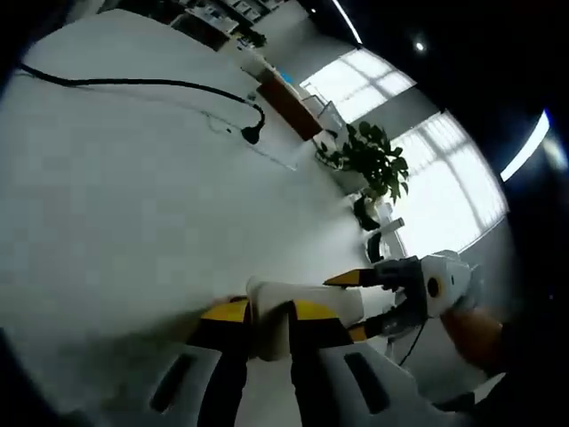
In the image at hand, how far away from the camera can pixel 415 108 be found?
6.205 feet

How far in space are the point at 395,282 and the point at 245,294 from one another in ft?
0.621

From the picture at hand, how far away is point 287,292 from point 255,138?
28.6 centimetres

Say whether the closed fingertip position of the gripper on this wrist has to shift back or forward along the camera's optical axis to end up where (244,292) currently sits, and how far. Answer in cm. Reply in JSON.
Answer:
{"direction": "forward", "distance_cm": 4.5}

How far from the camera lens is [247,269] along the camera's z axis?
0.616 ft

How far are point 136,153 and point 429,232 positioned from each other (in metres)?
2.531

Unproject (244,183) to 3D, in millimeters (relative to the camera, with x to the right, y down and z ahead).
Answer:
(-48, -44, 257)

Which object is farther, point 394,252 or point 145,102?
point 394,252

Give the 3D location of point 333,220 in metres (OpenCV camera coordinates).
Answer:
(0.154, 0.015, 0.508)

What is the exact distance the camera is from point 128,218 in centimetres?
11.1

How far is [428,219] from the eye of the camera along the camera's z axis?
68.82 inches

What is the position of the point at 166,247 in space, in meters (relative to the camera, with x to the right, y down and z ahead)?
(-0.089, 0.026, 0.130)

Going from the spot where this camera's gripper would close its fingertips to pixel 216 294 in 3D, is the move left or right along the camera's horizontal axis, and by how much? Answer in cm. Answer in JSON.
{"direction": "left", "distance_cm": 5.0}

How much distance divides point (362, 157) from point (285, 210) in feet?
2.000

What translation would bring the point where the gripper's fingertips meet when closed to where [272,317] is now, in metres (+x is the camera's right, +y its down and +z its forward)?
(-0.001, 0.019, -0.010)

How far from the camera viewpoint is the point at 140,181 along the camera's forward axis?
131 mm

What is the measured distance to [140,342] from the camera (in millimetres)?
76

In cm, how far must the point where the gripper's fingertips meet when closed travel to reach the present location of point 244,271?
6.7

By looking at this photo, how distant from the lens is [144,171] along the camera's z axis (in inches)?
5.47

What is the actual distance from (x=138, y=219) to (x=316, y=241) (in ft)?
0.977

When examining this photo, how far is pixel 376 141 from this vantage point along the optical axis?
744mm

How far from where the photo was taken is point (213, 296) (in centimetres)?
14.2

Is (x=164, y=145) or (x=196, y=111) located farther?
(x=196, y=111)

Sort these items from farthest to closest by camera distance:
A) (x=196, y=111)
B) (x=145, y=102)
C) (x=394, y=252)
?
(x=394, y=252), (x=196, y=111), (x=145, y=102)

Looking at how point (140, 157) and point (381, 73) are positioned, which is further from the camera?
point (381, 73)

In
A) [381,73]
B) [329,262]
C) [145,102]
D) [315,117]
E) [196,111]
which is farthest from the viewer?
[381,73]

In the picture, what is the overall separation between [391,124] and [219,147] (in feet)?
9.294
